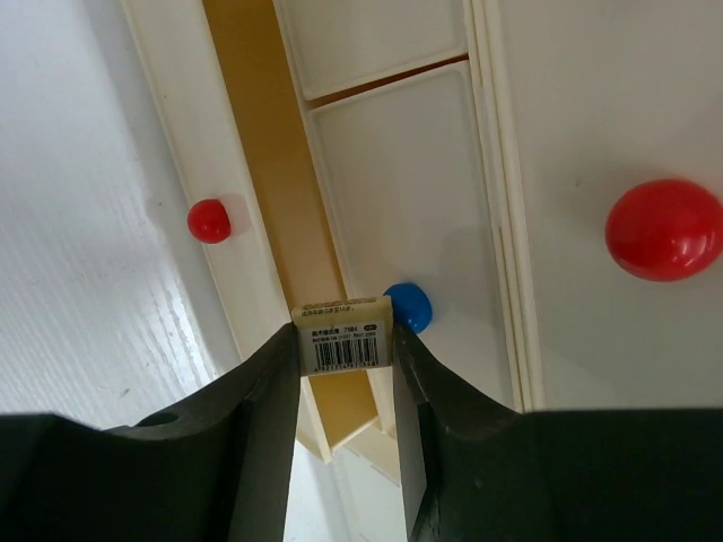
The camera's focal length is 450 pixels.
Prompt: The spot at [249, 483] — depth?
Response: The spot at [249, 483] sits about 80 millimetres away.

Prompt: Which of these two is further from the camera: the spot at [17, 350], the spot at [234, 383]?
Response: The spot at [17, 350] is farther.

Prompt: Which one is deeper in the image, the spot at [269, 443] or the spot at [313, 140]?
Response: The more distant is the spot at [313, 140].

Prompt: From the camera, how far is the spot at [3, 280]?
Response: That's 180 millimetres.

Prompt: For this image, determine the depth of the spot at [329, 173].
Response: The spot at [329, 173] sits about 167 millimetres away.

